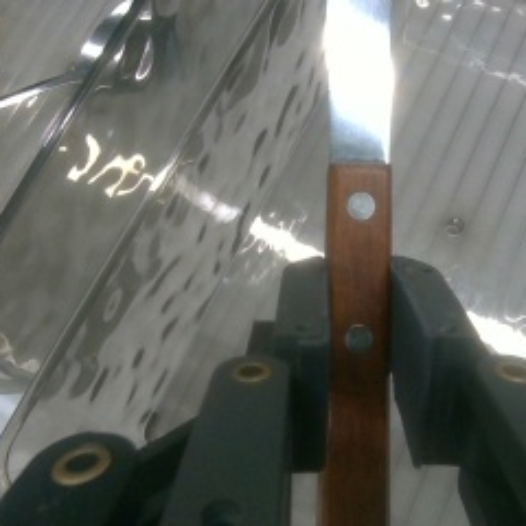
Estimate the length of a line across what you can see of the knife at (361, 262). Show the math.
Real span ≈ 1.1 cm
Edges: (327, 262), (388, 263)
Span in pixels = √((388 − 327)² + (263 − 262)²) = 61 px
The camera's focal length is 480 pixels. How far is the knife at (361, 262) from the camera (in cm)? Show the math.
Depth = focal length × real span / span in pixels = 480 × 1.1 / 61 = 8.7 cm
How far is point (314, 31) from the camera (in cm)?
16.7
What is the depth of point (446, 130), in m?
0.203
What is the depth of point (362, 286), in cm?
8.4
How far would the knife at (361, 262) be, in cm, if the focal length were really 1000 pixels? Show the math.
Depth = focal length × real span / span in pixels = 1000 × 1.1 / 61 = 18.0 cm
